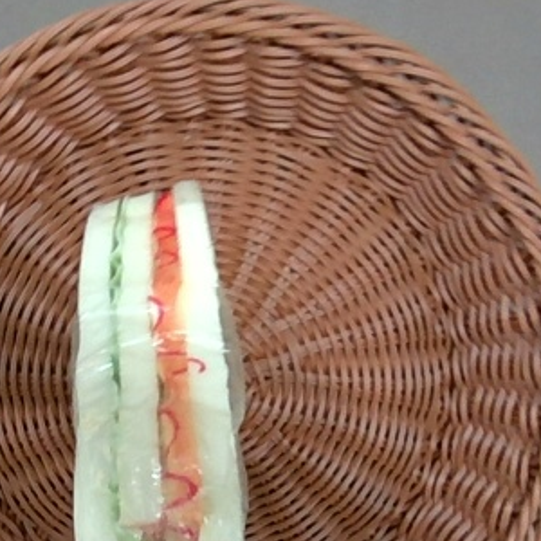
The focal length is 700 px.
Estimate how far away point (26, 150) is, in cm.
27.9
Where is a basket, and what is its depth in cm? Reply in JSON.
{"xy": [404, 343], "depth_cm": 30.3}
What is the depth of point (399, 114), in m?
0.260
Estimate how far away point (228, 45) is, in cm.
25.4
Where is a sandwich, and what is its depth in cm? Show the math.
Pixel: (157, 395)
Opposite edges: (74, 397), (242, 397)
Size in the image = 242 - 74 = 168 px
True size ≈ 5.5 cm
Distance = focal length · true size / size in the image = 700 · 5.5 / 168 = 22.9 cm
